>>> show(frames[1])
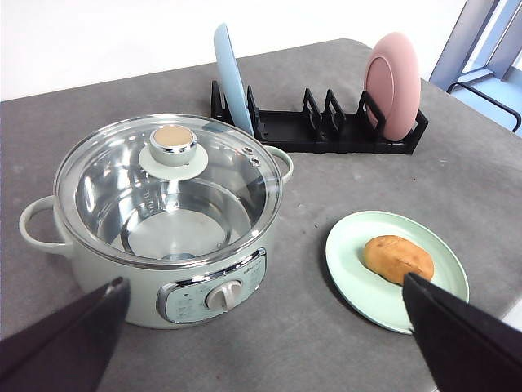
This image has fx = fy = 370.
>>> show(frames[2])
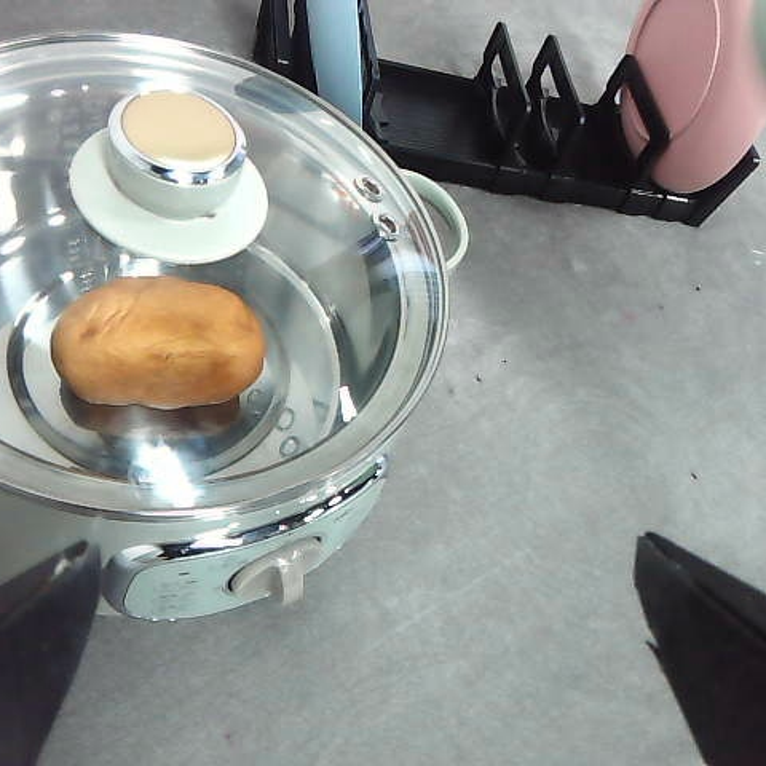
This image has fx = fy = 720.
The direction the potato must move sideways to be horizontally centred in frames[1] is left.
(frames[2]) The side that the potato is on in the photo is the left.
